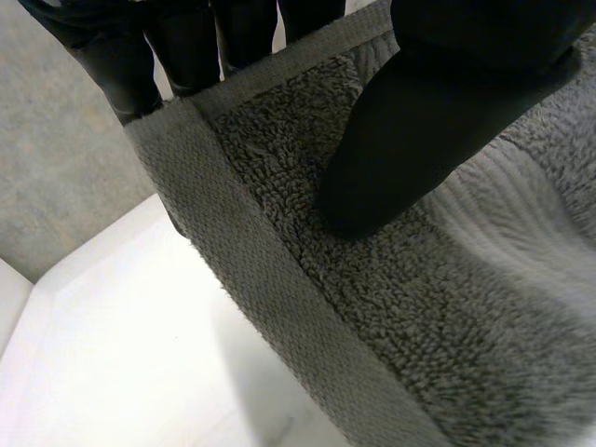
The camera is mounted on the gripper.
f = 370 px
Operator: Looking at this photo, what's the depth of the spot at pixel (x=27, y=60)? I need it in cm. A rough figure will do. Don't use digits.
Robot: Fifty-three centimetres.
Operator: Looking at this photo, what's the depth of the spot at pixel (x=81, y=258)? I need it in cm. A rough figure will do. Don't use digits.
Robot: Fifty-eight centimetres.
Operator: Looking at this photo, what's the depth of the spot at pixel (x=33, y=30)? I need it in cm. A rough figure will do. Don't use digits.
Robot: Fifty-three centimetres.
